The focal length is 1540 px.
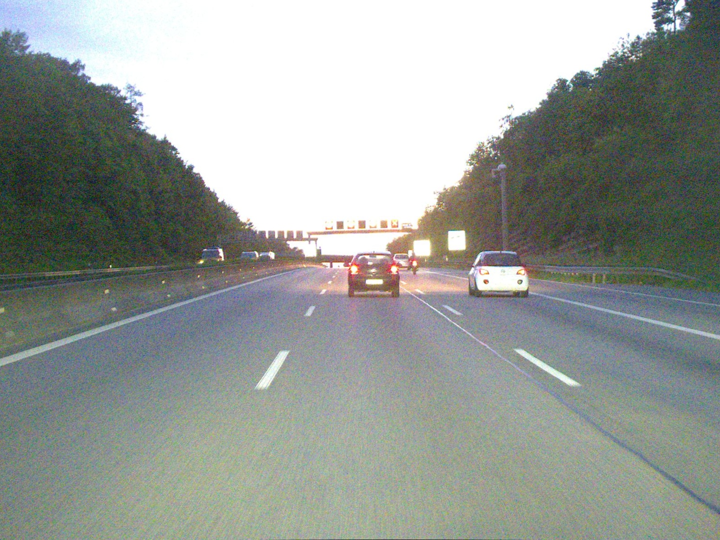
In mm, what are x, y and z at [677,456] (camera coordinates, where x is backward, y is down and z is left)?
(-11331, 1368, -2337)

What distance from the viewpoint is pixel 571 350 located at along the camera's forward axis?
2289 cm

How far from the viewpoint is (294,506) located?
9.13 meters

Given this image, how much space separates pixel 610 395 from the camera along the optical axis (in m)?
16.0

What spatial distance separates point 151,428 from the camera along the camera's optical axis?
12902 mm

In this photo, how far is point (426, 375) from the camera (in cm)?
1838

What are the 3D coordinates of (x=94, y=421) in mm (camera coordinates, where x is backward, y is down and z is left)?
(-13537, 1320, 2325)

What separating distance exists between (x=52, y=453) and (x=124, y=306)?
910 inches

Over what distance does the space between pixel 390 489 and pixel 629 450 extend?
2784 mm

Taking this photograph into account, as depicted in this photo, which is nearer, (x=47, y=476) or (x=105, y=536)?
(x=105, y=536)

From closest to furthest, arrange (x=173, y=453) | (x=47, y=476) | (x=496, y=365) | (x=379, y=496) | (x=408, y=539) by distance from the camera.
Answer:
(x=408, y=539)
(x=379, y=496)
(x=47, y=476)
(x=173, y=453)
(x=496, y=365)

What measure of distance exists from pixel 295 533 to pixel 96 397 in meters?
7.79

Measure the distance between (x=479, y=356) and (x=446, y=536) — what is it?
1337 centimetres

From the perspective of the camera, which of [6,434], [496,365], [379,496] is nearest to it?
[379,496]

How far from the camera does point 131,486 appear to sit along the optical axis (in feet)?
32.2

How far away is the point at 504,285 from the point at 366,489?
37.6 meters

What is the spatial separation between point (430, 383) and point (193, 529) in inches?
356

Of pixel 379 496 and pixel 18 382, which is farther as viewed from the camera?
pixel 18 382

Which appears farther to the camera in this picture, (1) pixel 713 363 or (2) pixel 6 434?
(1) pixel 713 363

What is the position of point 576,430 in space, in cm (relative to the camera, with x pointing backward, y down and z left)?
(-1282, 133, -180)

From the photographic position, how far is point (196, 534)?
8318 mm

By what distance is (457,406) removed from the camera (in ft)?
48.1

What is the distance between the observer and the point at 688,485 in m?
9.90
